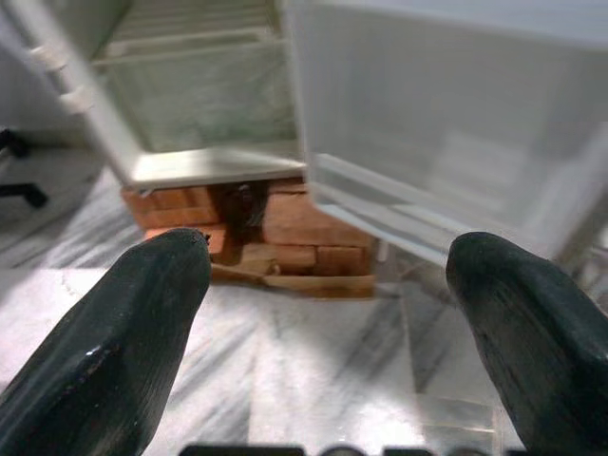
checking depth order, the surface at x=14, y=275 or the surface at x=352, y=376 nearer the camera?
the surface at x=352, y=376

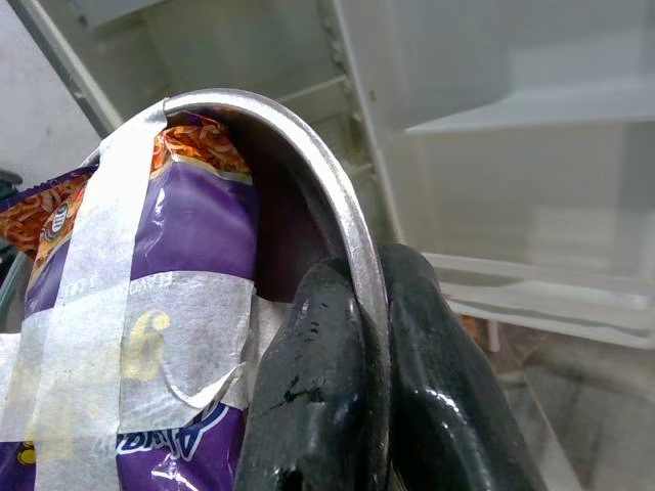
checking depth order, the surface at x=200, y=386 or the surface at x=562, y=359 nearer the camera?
the surface at x=200, y=386

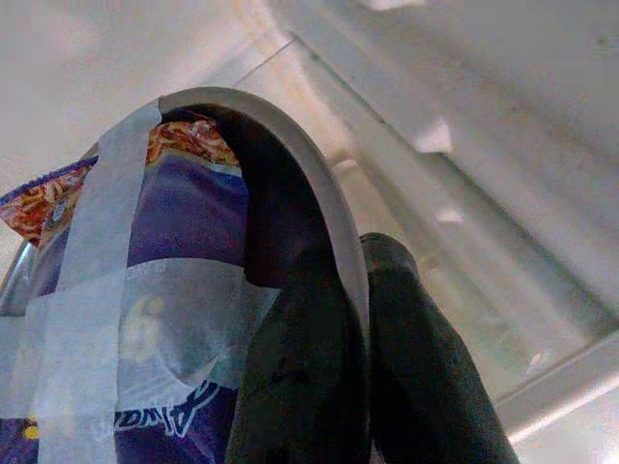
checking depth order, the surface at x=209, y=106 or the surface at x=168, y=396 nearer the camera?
the surface at x=168, y=396

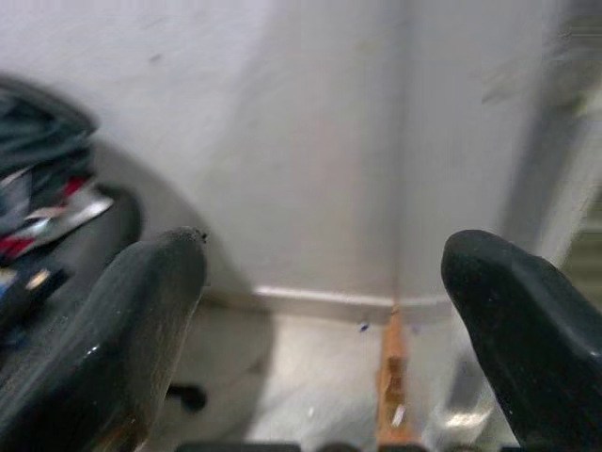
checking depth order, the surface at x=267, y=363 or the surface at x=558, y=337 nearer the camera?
the surface at x=558, y=337

